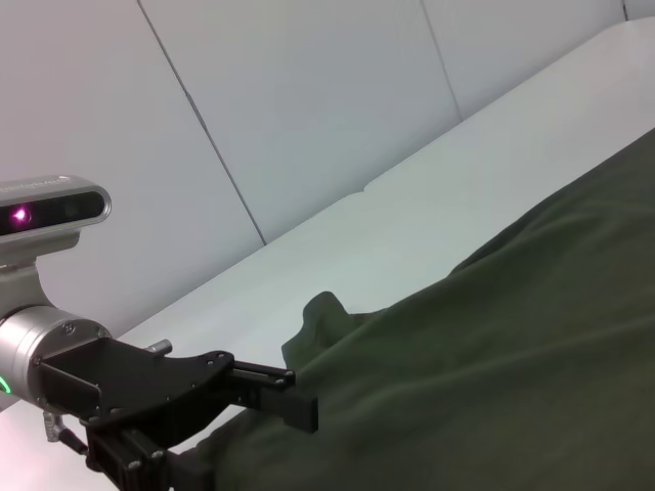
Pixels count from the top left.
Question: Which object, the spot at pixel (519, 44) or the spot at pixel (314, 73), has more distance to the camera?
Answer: spot at pixel (519, 44)

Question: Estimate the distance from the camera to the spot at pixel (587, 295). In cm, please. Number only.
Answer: 45.2

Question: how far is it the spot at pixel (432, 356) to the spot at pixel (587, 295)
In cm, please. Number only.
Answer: 12.0

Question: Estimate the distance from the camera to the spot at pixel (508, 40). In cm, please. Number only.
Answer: 102.1

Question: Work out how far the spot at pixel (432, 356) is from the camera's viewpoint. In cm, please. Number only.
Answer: 45.6

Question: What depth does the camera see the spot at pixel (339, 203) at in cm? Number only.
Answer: 91.2

